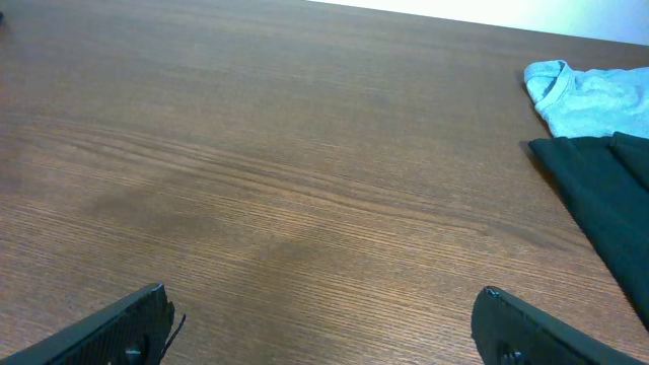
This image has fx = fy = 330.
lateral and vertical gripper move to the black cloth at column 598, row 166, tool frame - 25 cm right, 4 cm down
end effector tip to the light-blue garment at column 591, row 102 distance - 44 cm
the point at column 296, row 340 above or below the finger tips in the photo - below
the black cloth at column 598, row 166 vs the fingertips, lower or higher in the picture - higher
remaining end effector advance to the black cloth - 21 cm
